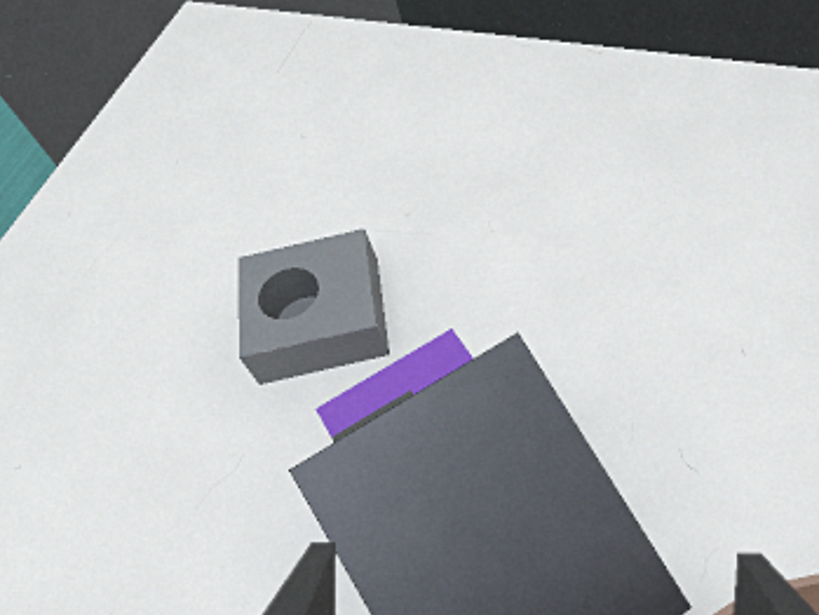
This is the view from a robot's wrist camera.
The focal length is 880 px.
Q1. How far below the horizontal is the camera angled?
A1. 53°

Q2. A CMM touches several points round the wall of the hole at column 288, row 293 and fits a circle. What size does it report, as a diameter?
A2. 30 mm

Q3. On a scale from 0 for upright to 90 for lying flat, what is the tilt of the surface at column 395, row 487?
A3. 65°

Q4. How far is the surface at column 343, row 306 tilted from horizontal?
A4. 0°

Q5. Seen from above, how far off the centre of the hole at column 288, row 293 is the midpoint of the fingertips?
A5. 242 mm

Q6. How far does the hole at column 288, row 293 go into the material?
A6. 26 mm

